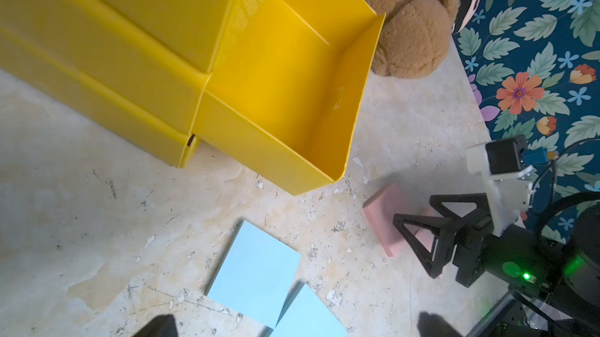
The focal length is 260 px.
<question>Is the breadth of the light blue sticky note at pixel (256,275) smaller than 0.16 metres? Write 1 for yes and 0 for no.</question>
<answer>1</answer>
